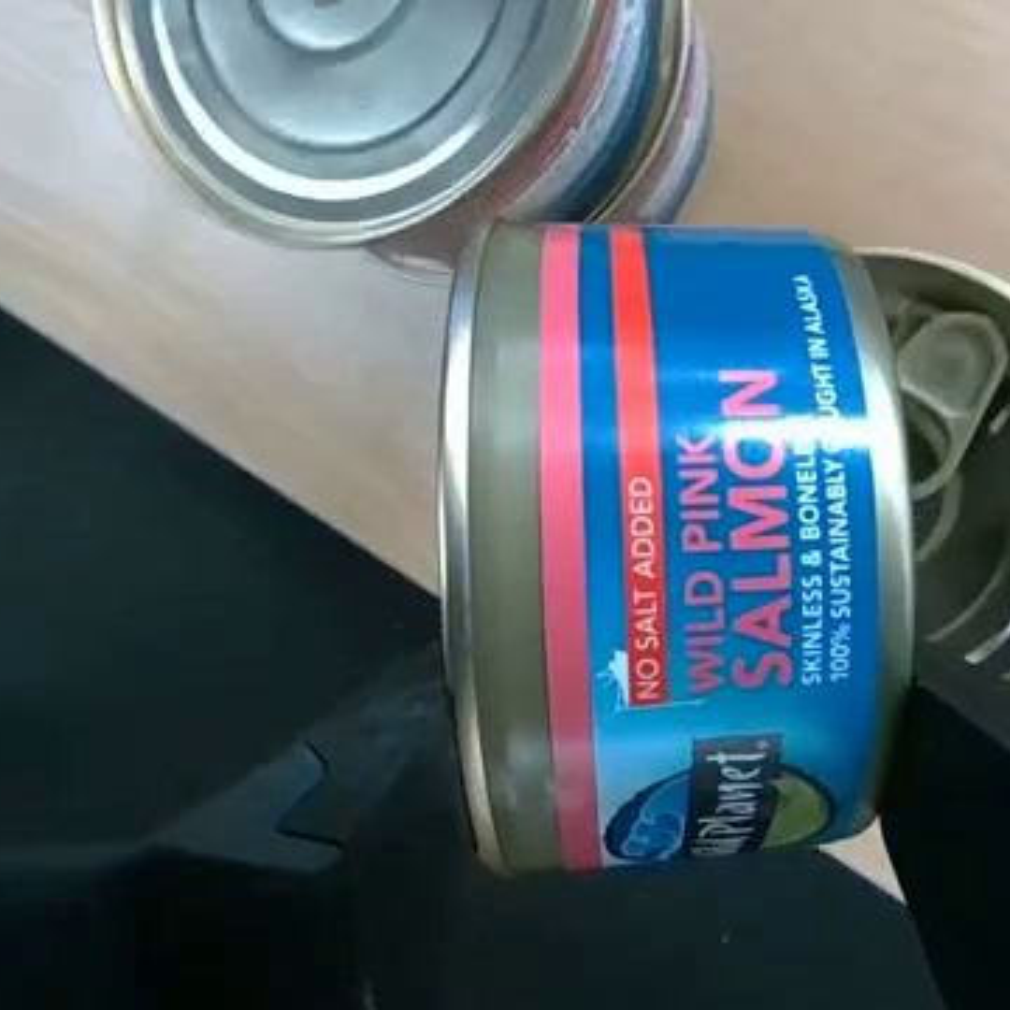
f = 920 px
Prompt: Which vertical edge of the picture, left or right, is nearest to the tin at (x=332, y=113)?
Response: left

Prompt: Would shoving the tin at (x=332, y=113) leftward bring it closer to the middle of the picture?
Response: no

